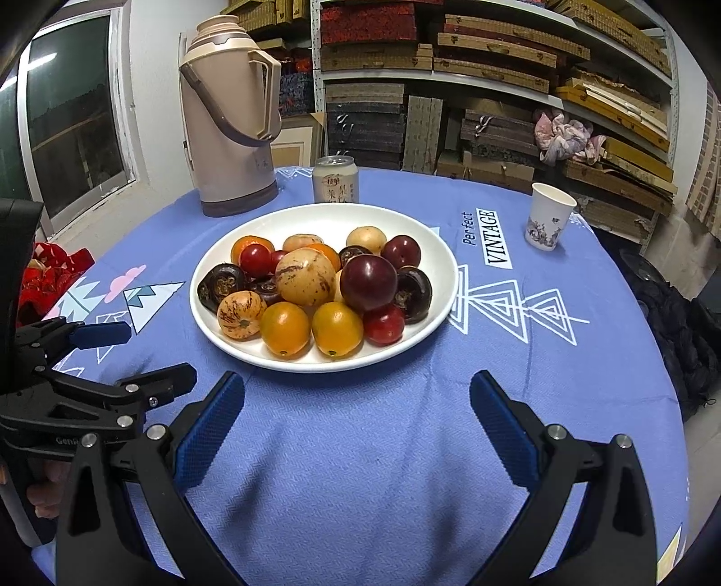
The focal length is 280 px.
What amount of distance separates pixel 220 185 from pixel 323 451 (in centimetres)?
43.9

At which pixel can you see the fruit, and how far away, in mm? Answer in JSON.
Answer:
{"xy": [311, 288], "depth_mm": 192}

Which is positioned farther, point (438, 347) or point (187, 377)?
point (438, 347)

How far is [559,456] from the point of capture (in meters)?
0.05

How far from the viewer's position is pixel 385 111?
3.568ft

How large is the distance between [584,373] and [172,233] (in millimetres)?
604

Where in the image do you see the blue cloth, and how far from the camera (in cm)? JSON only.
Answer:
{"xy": [405, 450], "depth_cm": 15.5}

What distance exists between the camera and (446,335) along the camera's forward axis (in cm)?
22.8

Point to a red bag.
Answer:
(49, 270)

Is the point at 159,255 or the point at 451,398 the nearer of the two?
the point at 451,398

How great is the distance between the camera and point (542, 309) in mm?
244

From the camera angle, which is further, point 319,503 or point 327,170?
point 327,170

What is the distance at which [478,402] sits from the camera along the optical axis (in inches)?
3.98

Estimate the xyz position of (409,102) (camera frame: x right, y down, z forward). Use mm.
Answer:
(244, -898, 1033)

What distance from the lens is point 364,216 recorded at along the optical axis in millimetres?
344

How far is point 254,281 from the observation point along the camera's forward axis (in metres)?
0.24

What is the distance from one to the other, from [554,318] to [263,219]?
358 millimetres

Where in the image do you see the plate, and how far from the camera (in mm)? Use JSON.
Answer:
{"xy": [444, 288], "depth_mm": 235}

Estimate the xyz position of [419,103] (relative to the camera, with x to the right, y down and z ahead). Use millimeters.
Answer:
(291, -889, 1022)

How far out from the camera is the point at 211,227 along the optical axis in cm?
40.8

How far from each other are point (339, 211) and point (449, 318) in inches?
7.92
